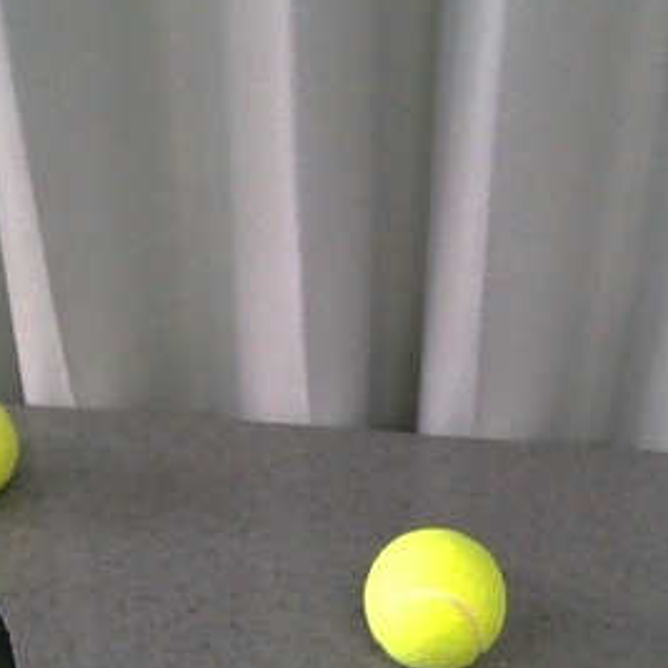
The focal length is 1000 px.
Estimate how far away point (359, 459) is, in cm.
65.4
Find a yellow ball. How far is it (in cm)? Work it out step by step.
Position in the image: (434, 589)
Edge pixels: (366, 600), (504, 600)
Apparent size = 504 − 366 = 138 px
Actual size ≈ 6.4 cm
Distance from the camera = focal length × actual size / apparent size = 1000 × 6.4 / 138 = 46.4 cm
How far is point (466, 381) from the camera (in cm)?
65.5
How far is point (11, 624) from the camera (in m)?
0.51
